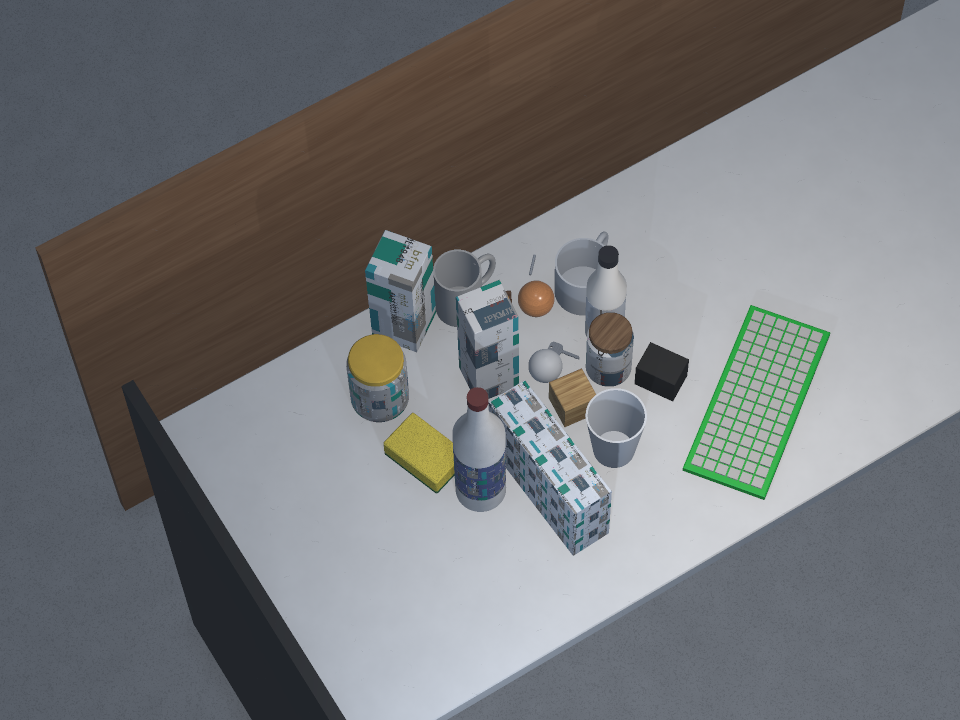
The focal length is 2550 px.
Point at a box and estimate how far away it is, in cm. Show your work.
Pixel: (661, 371)
Edges: (639, 361), (683, 381)
Size in the image = sqrt((683 - 639)**2 + (381 - 361)**2) = 48 px
Real size ~ 7.3 cm
Distance from the camera = focal length * real size / size in the image = 2550 * 7.3 / 48 = 387.8 cm
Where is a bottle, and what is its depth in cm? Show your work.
Pixel: (605, 287)
Edges: (587, 290), (625, 292)
Size in the image = sqrt((625 - 587)**2 + (292 - 290)**2) = 38 px
Real size ~ 5.6 cm
Distance from the camera = focal length * real size / size in the image = 2550 * 5.6 / 38 = 375.8 cm
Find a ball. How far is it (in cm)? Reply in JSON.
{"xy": [536, 298], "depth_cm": 390.8}
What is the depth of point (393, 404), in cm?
382.8
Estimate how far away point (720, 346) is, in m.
3.92
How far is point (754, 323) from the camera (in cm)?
392.3
